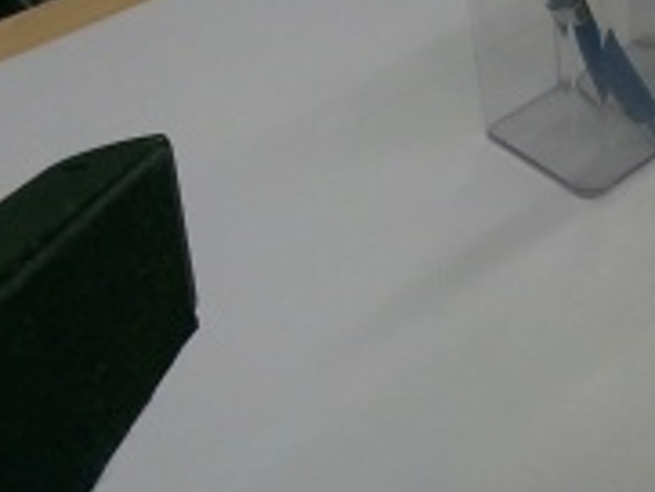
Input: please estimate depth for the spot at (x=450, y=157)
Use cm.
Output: Around 29.5 cm.
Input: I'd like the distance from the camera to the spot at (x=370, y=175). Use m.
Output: Around 0.299 m.
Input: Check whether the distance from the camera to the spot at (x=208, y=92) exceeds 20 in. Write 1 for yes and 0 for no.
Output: 0
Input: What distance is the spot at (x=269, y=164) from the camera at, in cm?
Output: Around 32.0 cm.
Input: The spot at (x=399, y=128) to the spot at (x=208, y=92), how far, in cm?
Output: Around 9.9 cm.
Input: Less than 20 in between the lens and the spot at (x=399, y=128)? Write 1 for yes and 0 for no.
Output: 1
